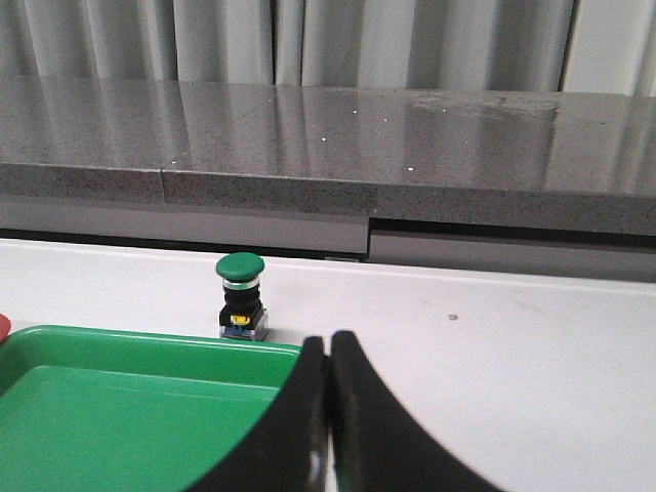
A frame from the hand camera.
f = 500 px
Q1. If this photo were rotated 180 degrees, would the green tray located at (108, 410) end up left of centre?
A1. no

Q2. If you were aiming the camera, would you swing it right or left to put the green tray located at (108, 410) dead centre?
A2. left

